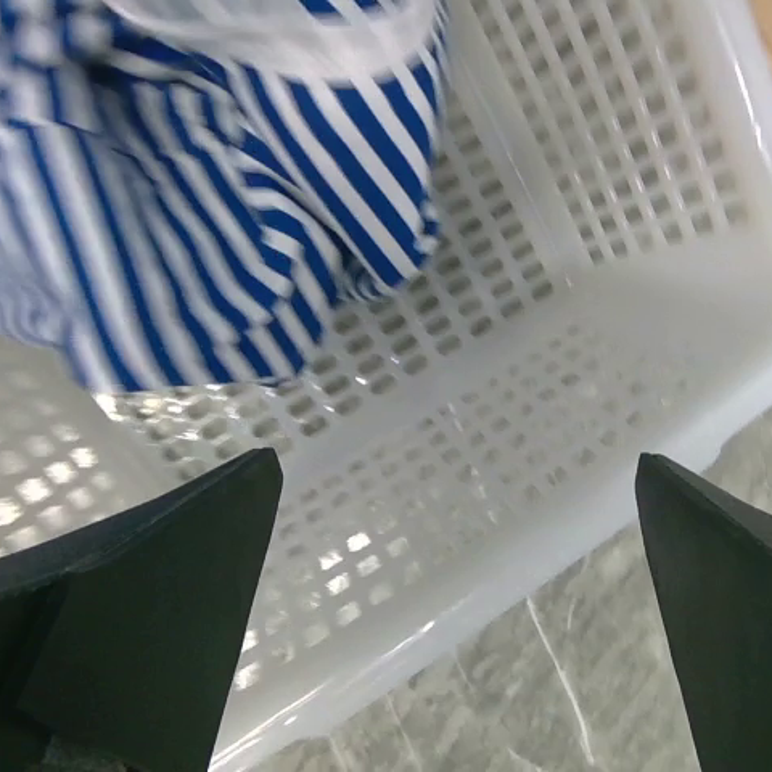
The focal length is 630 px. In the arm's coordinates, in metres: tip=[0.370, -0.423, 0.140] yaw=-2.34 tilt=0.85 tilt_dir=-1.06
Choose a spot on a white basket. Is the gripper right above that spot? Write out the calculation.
White basket: at (621, 298)
Where the gripper would land: (385, 413)
Error right in the image ≈ 0.087 m
Error up in the image ≈ 0.047 m
Image right, in the arm's axes = (cos(yaw), sin(yaw)) = (cos(-2.34), sin(-2.34)) = (-0.696, -0.718)
Image up, in the arm's axes = (-sin(yaw), cos(yaw)) = (0.718, -0.696)
Move = error right × image right + error up × image up = 0.087 × (-0.696, -0.718) + 0.047 × (0.718, -0.696) = (-0.027, -0.095) m
Target = tip + move = (0.370, -0.423) + (-0.027, -0.095) = (0.343, -0.518) m
Distance to move = √((-0.027)² + (-0.095)²) = 0.099 m
Lined up (within 0.02 m)? 0.099 ≥ 0.02, so no
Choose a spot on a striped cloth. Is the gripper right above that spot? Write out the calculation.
Striped cloth: at (203, 184)
Where the gripper would land: (385, 413)
Error right in the image ≈ -0.058 m
Error up in the image ≈ 0.070 m
Image right, in the arm's axes = (cos(yaw), sin(yaw)) = (cos(-2.34), sin(-2.34)) = (-0.696, -0.718)
Image up, in the arm's axes = (-sin(yaw), cos(yaw)) = (0.718, -0.696)
Move = error right × image right + error up × image up = -0.058 × (-0.696, -0.718) + 0.070 × (0.718, -0.696) = (0.091, -0.007) m
Target = tip + move = (0.370, -0.423) + (0.091, -0.007) = (0.461, -0.430) m
Distance to move = √(0.091² + (-0.007)²) = 0.091 m
Lined up (within 0.02 m)? 0.091 ≥ 0.02, so no
